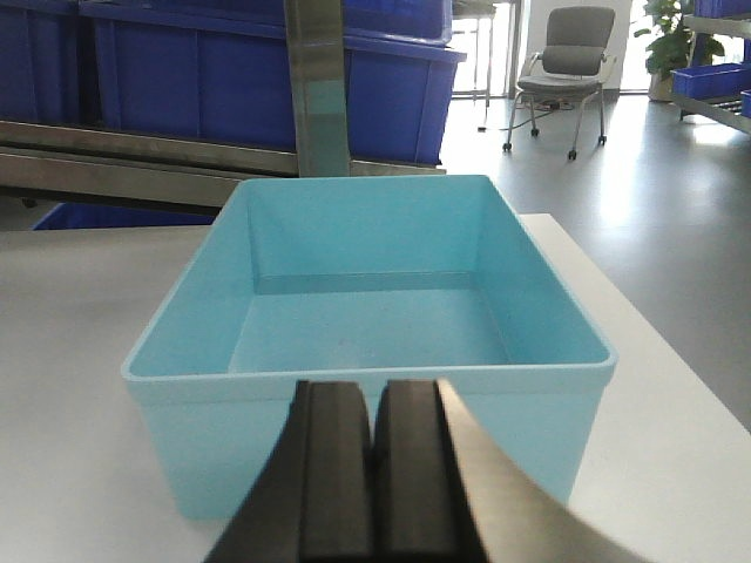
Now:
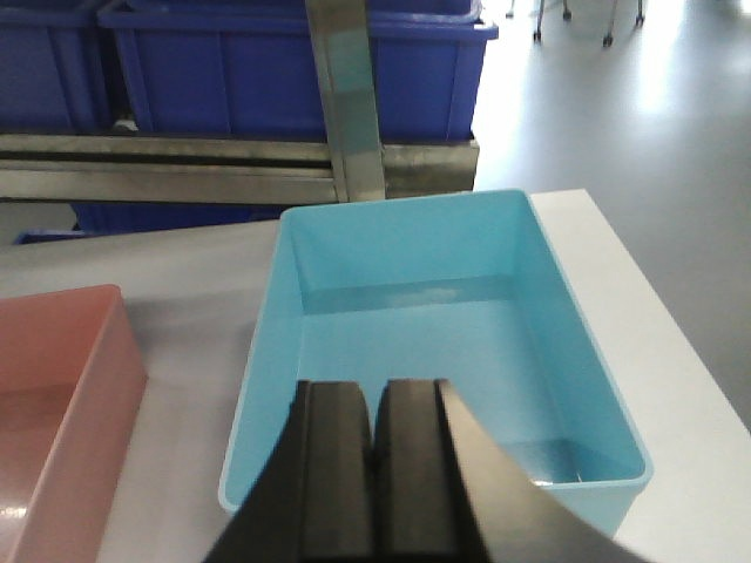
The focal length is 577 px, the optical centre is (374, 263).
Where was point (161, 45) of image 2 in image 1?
[139, 42]
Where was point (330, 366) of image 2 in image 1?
[276, 338]
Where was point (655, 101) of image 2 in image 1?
[617, 208]
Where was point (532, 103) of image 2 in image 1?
hidden
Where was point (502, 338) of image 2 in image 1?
[463, 320]
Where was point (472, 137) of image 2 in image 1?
[439, 163]
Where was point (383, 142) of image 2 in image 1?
[352, 157]
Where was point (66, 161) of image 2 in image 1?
[24, 148]
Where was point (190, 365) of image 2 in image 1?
[121, 333]
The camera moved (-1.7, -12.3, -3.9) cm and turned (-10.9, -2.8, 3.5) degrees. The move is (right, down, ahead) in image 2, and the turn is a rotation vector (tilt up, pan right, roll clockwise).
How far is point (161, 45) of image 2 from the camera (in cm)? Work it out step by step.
Same point in image 1: (139, 42)
Lens distortion: small
Without the rotation = (139, 42) rotated by (10.9, 2.8, -3.5) degrees = (133, -73)
Disparity in y = -73 - 45 = -118 px
Pixels from centre = -73 - 263 = -336 px
Depth = (focal length * move down - pixels from centre * move ahead) / disparity = (577 * (-12.3) - (-336) * (-3.9)) / (-118) = (-7097.1 - 1310.4) / (-118) = -8407.5 / (-118) = 71.2 cm
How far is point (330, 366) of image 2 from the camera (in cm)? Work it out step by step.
Same point in image 1: (276, 338)
Lens distortion: small
Without the rotation = (276, 338) rotated by (10.9, 2.8, -3.5) degrees = (307, 233)
Disparity in y = 233 - 366 = -133 px
Pixels from centre = 233 - 263 = -30 px
Depth = (focal length * move down - pixels from centre * move ahead) / disparity = (577 * (-12.3) - (-30) * (-3.9)) / (-133) = (-7097.1 - 117) / (-133) = -7214.1 / (-133) = 54.2 cm
